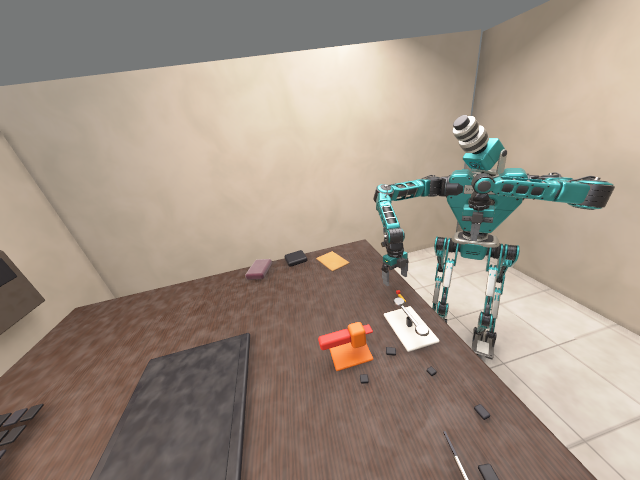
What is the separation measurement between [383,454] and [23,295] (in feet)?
6.524

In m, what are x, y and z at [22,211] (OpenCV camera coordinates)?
(-1.974, -0.189, 1.539)

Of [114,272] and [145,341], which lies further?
[114,272]

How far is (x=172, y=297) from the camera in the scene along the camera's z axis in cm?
125.6

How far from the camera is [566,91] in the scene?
1.521 meters

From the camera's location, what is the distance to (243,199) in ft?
6.651

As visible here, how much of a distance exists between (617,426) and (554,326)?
2.001ft

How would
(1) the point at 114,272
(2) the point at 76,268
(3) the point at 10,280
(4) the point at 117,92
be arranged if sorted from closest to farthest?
(3) the point at 10,280, (4) the point at 117,92, (2) the point at 76,268, (1) the point at 114,272

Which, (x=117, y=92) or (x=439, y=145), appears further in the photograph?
(x=439, y=145)

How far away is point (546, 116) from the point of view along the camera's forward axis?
65.25 inches

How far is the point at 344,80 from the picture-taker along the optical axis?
1824mm

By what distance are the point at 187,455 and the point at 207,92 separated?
1.994 metres

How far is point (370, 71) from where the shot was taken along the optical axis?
1837 millimetres

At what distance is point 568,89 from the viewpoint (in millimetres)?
1509

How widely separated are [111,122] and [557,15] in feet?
9.970

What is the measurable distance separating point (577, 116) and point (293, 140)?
1.928 m

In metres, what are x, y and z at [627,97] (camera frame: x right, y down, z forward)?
(1.693, -0.785, 1.277)

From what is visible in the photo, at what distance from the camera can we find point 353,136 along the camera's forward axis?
2011mm

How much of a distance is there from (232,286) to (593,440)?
6.091 feet

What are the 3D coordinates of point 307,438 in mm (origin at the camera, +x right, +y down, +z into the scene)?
(-32, 513, 599)

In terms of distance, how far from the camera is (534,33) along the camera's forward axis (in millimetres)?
1617

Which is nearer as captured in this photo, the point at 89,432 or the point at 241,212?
the point at 89,432

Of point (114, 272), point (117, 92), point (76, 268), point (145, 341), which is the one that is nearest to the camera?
point (145, 341)
